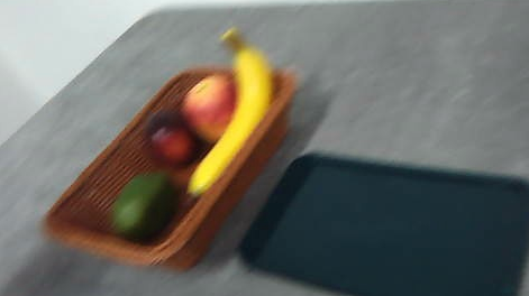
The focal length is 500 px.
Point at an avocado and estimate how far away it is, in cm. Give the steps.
Position in the image: (144, 206)
Endpoints: (117, 234), (170, 181)
Size in the image = sqrt((170 - 117)^2 + (234 - 181)^2) = 75 px
True size ≈ 7.6 cm
Distance from the camera = focal length * true size / size in the image = 500 * 7.6 / 75 = 50.7 cm
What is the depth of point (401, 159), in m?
0.541
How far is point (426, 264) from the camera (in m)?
0.446
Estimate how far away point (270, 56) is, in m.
0.761
